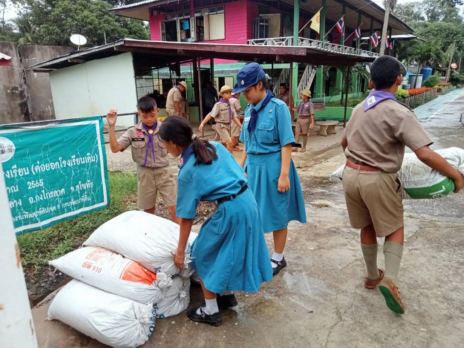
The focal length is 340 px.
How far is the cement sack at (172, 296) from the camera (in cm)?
228.9
